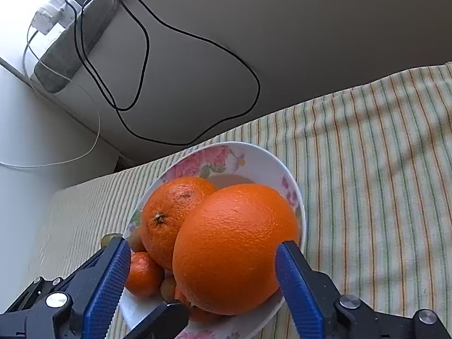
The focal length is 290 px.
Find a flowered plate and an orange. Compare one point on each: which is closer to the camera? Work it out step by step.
Flowered plate: pixel (227, 164), depth ≈ 24.1 cm
Orange: pixel (227, 241), depth ≈ 13.0 cm
Depths: 13.0 < 24.1
Closer to the camera: orange
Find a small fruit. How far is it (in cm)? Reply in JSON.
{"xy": [145, 277], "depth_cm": 20.9}
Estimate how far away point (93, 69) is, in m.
0.48
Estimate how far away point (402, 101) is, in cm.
17.6
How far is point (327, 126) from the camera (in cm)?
21.7
